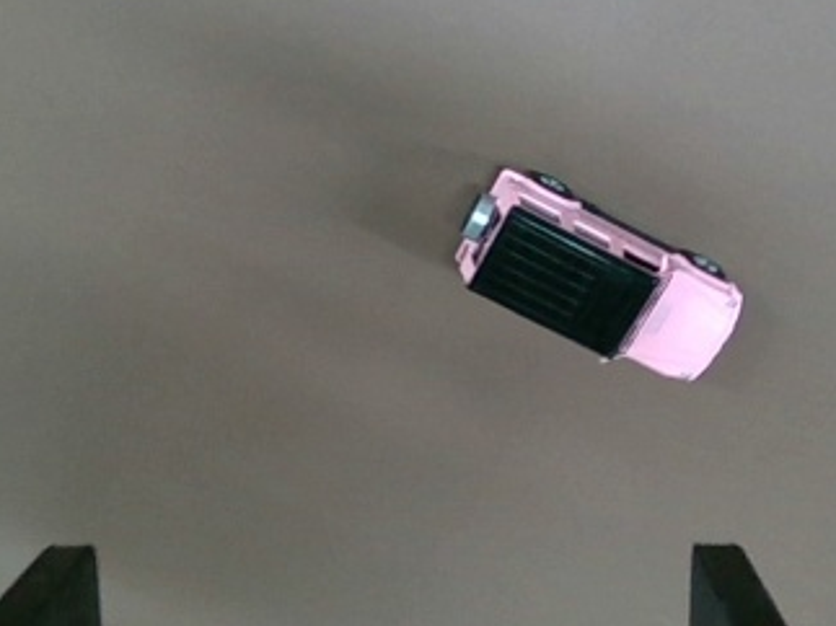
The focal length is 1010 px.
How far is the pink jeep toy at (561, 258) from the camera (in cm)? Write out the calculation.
Real span ≈ 12.6 cm
Opposite edges: (472, 212), (723, 342)
Apparent span = √((723 − 472)² + (342 − 212)²) = 283 px
Depth = focal length × real span ÷ apparent span = 1010 × 12.6 ÷ 283 = 45.0 cm
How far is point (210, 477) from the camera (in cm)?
50.5
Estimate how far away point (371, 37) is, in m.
0.444
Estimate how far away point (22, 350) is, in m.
0.490
